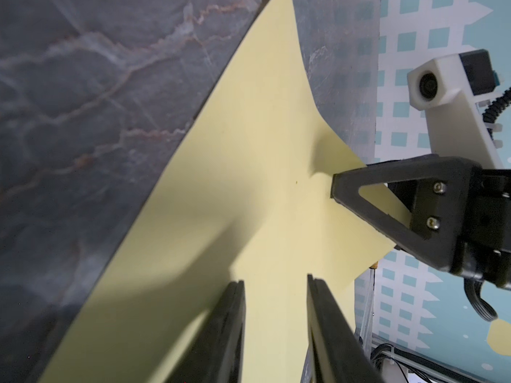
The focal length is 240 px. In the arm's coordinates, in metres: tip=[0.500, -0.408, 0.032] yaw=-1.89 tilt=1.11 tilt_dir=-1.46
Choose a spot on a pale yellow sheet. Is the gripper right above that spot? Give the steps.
Pale yellow sheet: pixel (241, 215)
Where the gripper would land: (241, 286)
Offset right in the picture ~ -0.001 m
Offset up in the picture ~ 0.029 m
Picture right, in the arm's axes = (cos(yaw), sin(yaw)) = (cos(-1.89), sin(-1.89)) = (-0.314, -0.949)
Picture up, in the arm's axes = (-sin(yaw), cos(yaw)) = (0.949, -0.314)
Move = offset right * picture right + offset up * picture up = -0.001 * (-0.314, -0.949) + 0.029 * (0.949, -0.314) = (0.028, -0.008) m
Goal = tip + move = (0.500, -0.408) + (0.028, -0.008) = (0.528, -0.416) m
Length of the move = sqrt(0.028**2 + (-0.008)**2) = 0.029 m
Lined up (within 0.02 m)? 0.029 >= 0.02, so no
